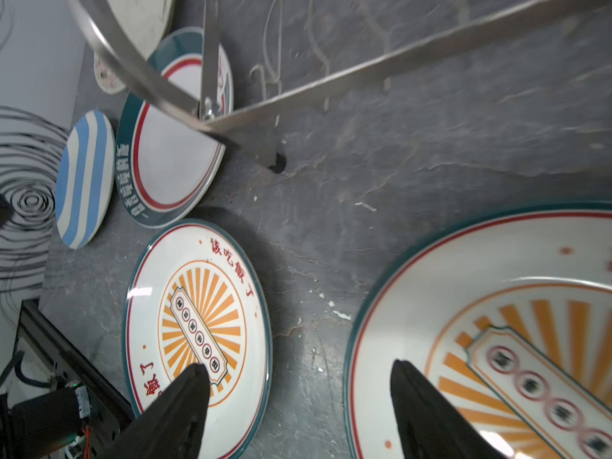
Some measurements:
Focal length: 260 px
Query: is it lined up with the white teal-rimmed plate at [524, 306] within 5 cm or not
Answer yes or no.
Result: no
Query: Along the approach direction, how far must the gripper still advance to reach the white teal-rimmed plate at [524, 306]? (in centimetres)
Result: 3.8 cm
